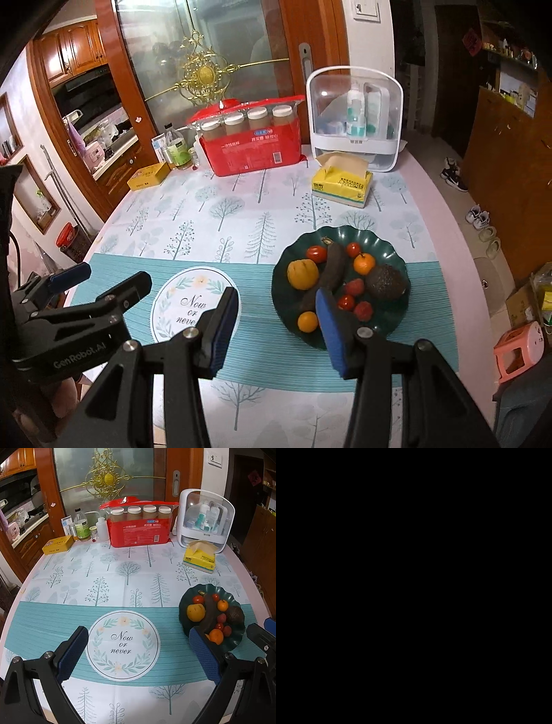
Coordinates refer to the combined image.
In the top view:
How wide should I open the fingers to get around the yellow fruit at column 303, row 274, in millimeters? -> 51 mm
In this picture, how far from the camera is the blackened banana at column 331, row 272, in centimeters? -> 33.1 cm
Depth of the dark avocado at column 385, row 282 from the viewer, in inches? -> 11.2 in
